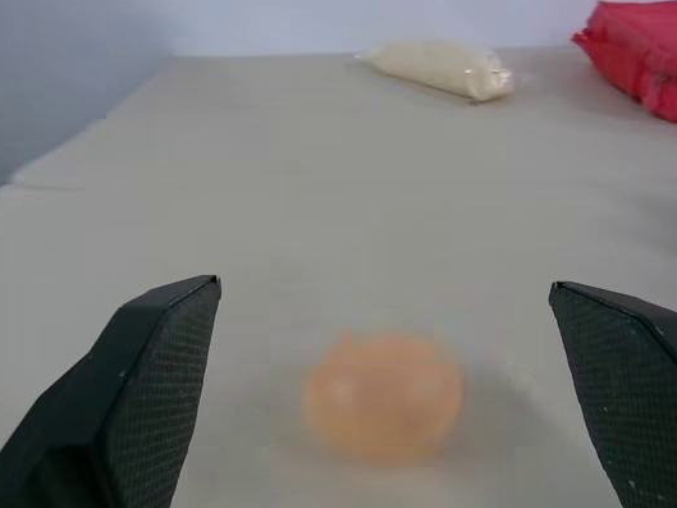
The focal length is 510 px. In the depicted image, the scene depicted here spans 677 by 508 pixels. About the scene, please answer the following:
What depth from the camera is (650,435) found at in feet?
0.23

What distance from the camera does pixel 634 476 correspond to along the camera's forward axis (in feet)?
0.24

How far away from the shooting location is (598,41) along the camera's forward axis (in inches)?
20.09

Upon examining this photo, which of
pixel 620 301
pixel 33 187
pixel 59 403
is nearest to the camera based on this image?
pixel 59 403

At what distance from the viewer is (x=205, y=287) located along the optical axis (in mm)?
95

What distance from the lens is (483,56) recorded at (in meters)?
0.48

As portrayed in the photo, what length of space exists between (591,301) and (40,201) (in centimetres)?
36.1

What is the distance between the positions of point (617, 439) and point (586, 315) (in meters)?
0.02

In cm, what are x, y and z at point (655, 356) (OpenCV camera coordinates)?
(4.4, 1.4, 6.8)

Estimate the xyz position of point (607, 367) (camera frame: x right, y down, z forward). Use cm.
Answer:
(4.4, 1.9, 8.0)

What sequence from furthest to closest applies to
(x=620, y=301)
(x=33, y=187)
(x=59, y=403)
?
1. (x=33, y=187)
2. (x=620, y=301)
3. (x=59, y=403)

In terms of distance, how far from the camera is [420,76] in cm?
53.8

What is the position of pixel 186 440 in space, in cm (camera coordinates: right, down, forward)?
(-2.5, 3.0, 8.1)

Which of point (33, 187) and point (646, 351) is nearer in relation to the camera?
point (646, 351)

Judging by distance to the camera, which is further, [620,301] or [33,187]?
[33,187]

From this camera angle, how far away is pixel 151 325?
71 millimetres

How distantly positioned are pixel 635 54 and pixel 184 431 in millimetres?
506

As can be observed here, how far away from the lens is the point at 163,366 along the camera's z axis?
72 mm

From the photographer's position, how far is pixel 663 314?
0.241 ft

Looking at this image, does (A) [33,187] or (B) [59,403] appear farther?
(A) [33,187]

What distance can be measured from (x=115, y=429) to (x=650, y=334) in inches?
2.84
